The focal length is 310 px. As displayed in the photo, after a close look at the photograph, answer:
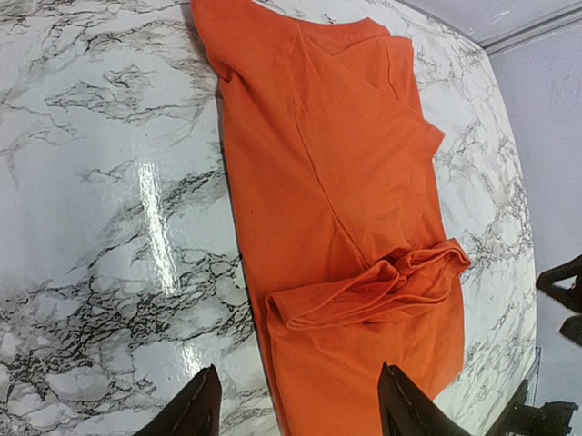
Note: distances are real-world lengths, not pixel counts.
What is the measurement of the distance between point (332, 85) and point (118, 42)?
0.168 m

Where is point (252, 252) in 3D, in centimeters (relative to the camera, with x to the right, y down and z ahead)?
(-2.8, 1.8, 19.3)

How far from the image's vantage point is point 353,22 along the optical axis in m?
0.265

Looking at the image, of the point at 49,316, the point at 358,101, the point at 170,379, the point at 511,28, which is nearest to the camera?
the point at 49,316

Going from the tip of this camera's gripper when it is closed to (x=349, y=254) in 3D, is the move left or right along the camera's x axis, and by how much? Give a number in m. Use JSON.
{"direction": "right", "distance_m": 0.037}

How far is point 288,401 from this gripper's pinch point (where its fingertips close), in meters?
0.120

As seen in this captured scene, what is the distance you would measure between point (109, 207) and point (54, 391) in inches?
4.67

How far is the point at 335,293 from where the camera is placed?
189mm

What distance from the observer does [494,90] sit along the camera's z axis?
47.5 cm

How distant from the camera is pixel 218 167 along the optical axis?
0.193 m

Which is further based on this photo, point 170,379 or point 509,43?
point 509,43

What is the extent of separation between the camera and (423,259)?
0.247 m

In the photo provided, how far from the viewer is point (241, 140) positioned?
0.626 feet

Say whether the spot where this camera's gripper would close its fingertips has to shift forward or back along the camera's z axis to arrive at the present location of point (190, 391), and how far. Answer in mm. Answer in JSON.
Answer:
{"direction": "back", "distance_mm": 18}

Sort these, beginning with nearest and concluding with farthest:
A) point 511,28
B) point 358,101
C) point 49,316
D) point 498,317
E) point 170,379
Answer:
point 49,316 → point 170,379 → point 358,101 → point 498,317 → point 511,28

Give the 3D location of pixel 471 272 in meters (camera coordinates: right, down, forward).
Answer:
(0.223, 0.061, 0.345)

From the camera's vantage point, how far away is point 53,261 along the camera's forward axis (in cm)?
13.5

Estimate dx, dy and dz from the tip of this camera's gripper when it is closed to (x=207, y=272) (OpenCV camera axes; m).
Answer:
(-0.056, -0.023, 0.091)

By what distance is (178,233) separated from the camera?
176mm

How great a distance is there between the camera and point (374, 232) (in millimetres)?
224

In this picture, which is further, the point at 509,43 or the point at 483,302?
the point at 509,43

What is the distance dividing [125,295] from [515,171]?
622 mm

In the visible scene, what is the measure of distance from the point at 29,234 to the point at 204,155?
12.1 cm

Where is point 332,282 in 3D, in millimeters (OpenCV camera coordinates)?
(23, 38, 194)

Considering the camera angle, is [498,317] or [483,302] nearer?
[483,302]

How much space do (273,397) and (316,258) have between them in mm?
107
